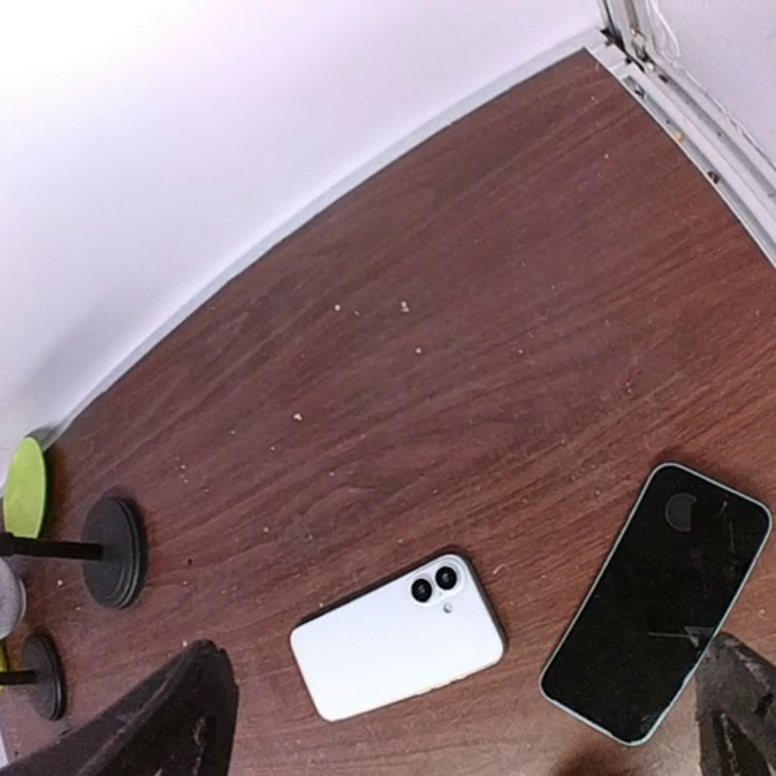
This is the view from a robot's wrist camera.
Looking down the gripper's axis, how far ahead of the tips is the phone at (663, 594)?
Close to 129 mm.
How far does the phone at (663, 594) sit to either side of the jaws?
Roughly 106 mm right for the phone at (663, 594).
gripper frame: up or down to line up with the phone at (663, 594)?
It's down in the gripper's frame.
